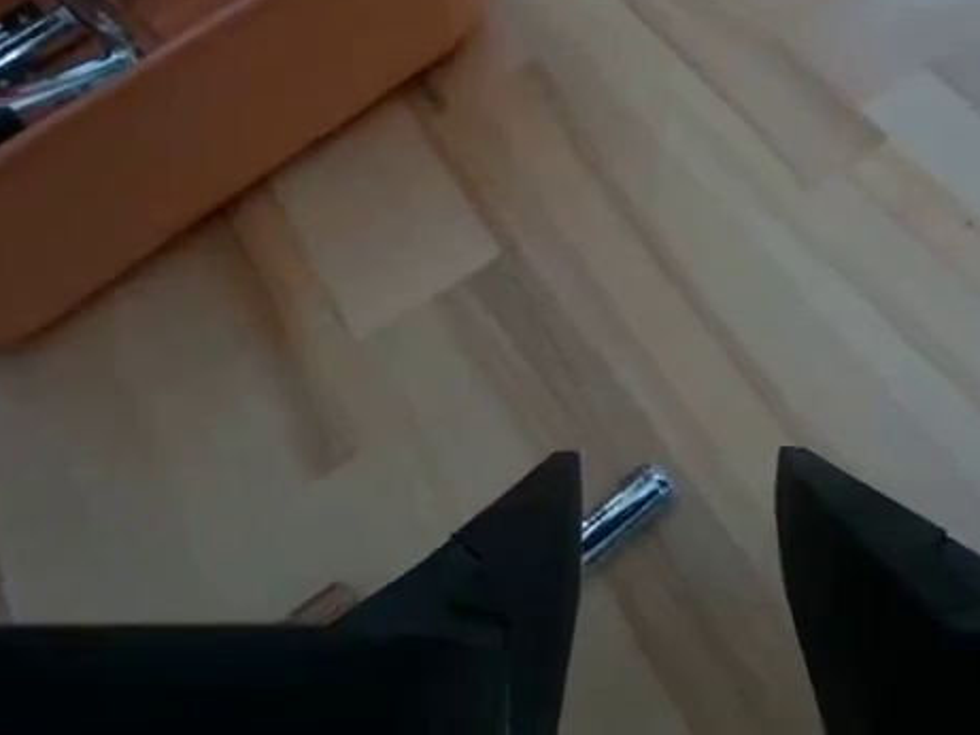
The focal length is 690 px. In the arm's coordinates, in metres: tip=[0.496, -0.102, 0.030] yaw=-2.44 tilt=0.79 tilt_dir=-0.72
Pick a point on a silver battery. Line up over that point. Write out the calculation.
Silver battery: at (636, 504)
Spot straight below the gripper: (671, 517)
Error right in the picture ≈ -0.007 m
Error up in the picture ≈ 0.003 m
Picture right, in the arm's axes = (cos(yaw), sin(yaw)) = (cos(-2.44), sin(-2.44)) = (-0.764, -0.645)
Picture up, in the arm's axes = (-sin(yaw), cos(yaw)) = (0.645, -0.764)
Move = error right × picture right + error up × picture up = -0.007 × (-0.764, -0.645) + 0.003 × (0.645, -0.764) = (0.007, 0.002) m
Target = tip + move = (0.496, -0.102) + (0.007, 0.002) = (0.503, -0.100) m
Distance to move = √(0.007² + 0.002²) = 0.007 m
Already lined up (within 0.02 m)? 0.007 < 0.02, so yes
